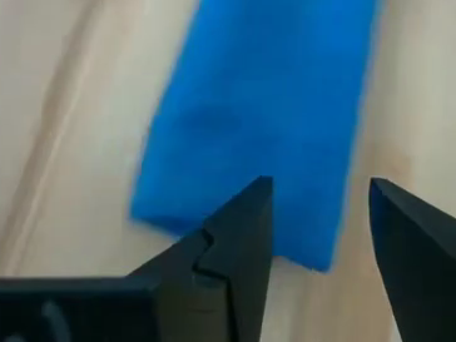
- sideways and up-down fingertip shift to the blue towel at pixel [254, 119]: 0.8 inches to the left; 0.3 inches up.
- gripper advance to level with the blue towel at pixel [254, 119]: 1.6 inches.
